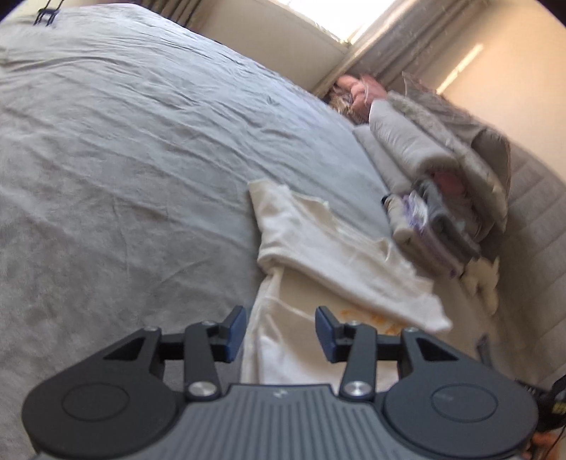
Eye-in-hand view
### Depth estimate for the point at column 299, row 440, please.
It's roughly 44 mm from the lens.

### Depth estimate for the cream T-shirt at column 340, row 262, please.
It's roughly 312 mm from the lens.

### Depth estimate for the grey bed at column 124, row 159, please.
It's roughly 220 mm from the lens.

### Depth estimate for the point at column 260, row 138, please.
It's roughly 446 mm from the lens.

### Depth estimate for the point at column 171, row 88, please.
It's roughly 380 mm from the lens.

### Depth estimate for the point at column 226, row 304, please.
It's roughly 196 mm from the lens.

